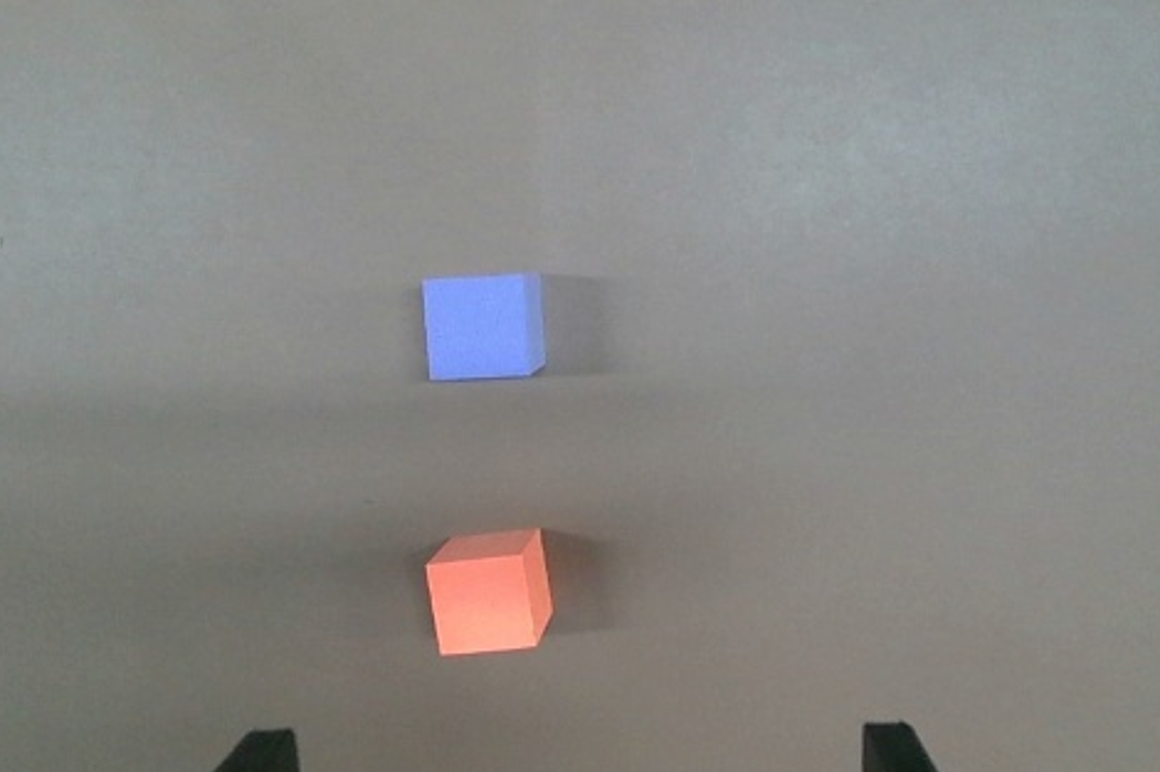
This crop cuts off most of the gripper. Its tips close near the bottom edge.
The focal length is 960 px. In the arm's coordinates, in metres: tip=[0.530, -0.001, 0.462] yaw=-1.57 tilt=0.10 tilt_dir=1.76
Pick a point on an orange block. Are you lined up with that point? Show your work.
Orange block: at (492, 588)
Going straight down, the gripper lands at: (693, 388)
Gap right in the image: about -0.121 m
Gap up in the image: about -0.116 m
Image right, in the arm's axes = (cos(yaw), sin(yaw)) = (cos(-1.57), sin(-1.57)) = (0.001, -1.000)
Image up, in the arm's axes = (-sin(yaw), cos(yaw)) = (1.000, 0.001)
Move = gap right * image right + gap up * image up = -0.121 * (0.001, -1.000) + (-0.116) * (1.000, 0.001) = (-0.116, 0.121) m
Target = tip + move = (0.530, -0.001) + (-0.116, 0.121) = (0.414, 0.120) m
Length of the move = sqrt((-0.116)^2 + 0.121^2) = 0.168 m
Lined up (within 0.02 m)? 0.168 >= 0.02, so no
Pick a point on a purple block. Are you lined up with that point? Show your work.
Purple block: at (482, 326)
Going straight down, the gripper lands at: (693, 388)
Gap right in the image: about -0.119 m
Gap up in the image: about 0.045 m
Image right, in the arm's axes = (cos(yaw), sin(yaw)) = (cos(-1.57), sin(-1.57)) = (0.001, -1.000)
Image up, in the arm's axes = (-sin(yaw), cos(yaw)) = (1.000, 0.001)
Move = gap right * image right + gap up * image up = -0.119 * (0.001, -1.000) + 0.045 * (1.000, 0.001) = (0.045, 0.119) m
Target = tip + move = (0.530, -0.001) + (0.045, 0.119) = (0.575, 0.118) m
Length of the move = sqrt(0.045^2 + 0.119^2) = 0.127 m
Lined up (within 0.02 m)? 0.127 >= 0.02, so no
